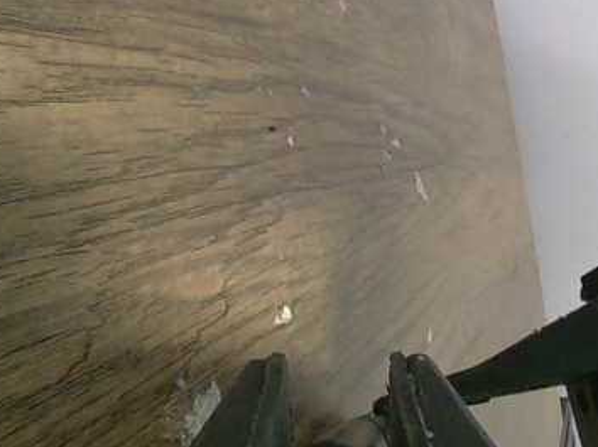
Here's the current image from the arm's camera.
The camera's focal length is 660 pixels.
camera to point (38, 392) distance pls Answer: 108 mm
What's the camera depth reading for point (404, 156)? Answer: 307 mm
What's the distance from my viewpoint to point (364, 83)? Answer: 267 mm
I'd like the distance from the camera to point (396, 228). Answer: 280 mm
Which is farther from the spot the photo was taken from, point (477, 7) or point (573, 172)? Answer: point (573, 172)
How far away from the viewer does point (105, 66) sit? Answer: 129 mm
